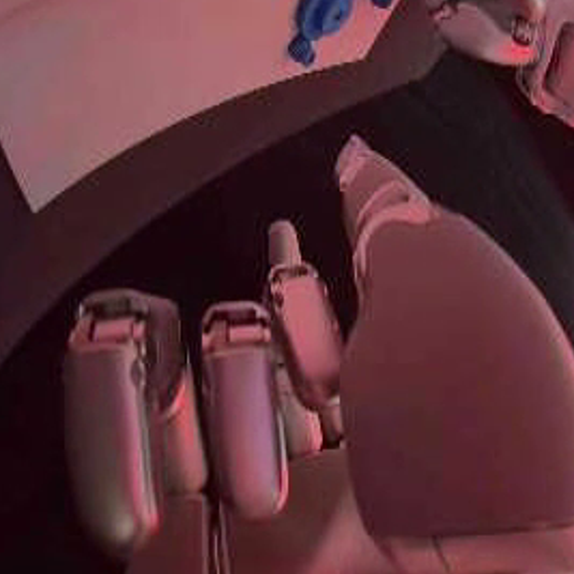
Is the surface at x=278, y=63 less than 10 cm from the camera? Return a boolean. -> false
